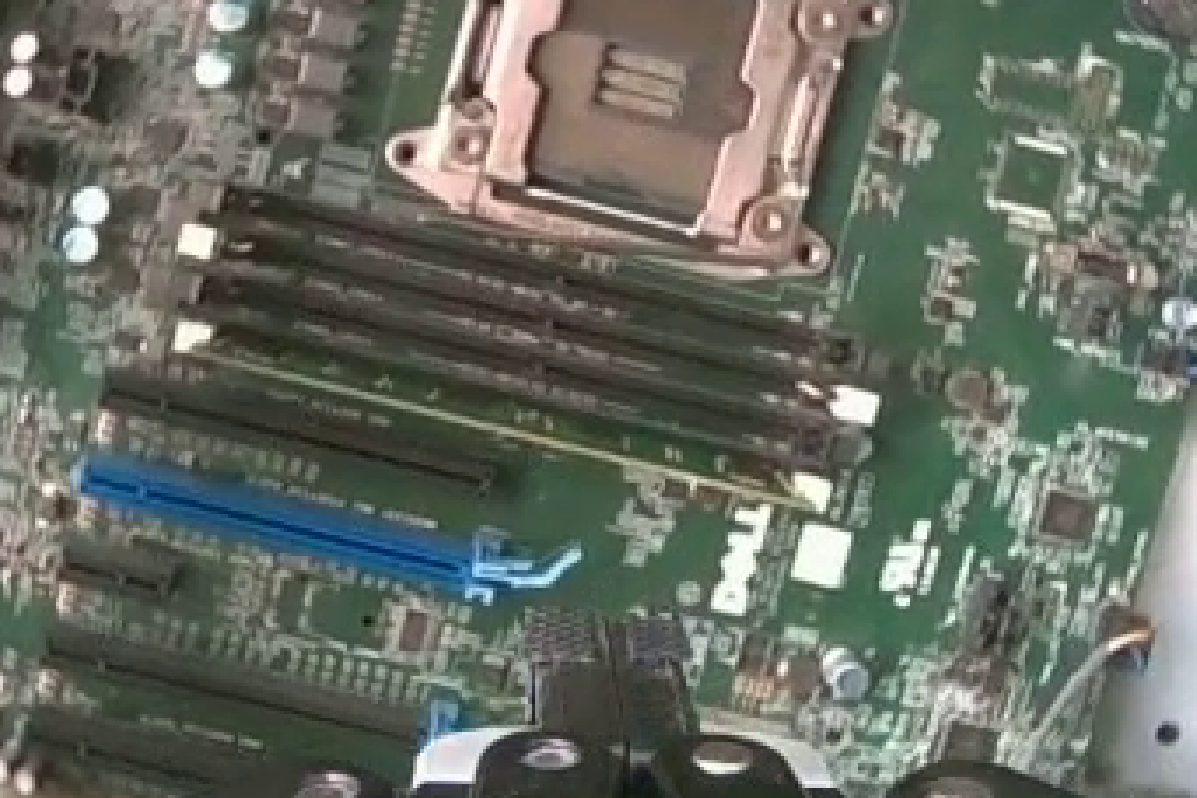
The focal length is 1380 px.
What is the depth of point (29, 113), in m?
0.314
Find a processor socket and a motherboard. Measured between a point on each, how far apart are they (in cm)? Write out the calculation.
Processor socket: at (645, 68), depth ~ 31.4 cm
Motherboard: at (554, 166), depth ~ 31.4 cm
Offset across the image ~ 3.0 cm
Depth offset = 31.4 - 31.4 = 0.0 cm
Total distance = sqrt(offset across the image**2 + depth offset**2) = sqrt(3.0**2 + 0.0**2) = 3.0 cm
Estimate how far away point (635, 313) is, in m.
0.316
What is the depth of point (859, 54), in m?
0.317
